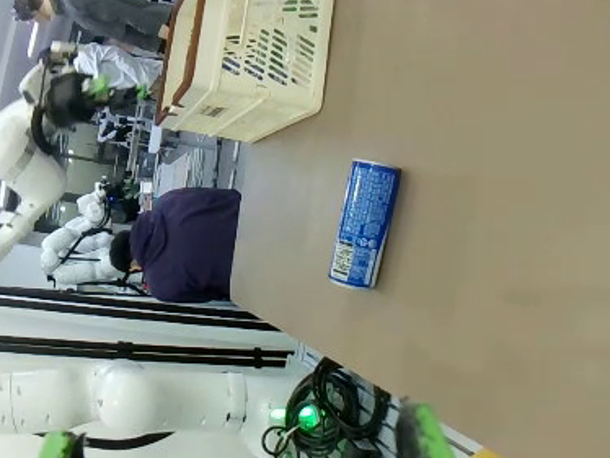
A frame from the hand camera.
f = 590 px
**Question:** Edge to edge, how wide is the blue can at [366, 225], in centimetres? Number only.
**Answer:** 5.1

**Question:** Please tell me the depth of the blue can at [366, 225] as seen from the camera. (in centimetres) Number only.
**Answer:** 59.3

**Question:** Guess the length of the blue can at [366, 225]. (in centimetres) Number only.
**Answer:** 13.2

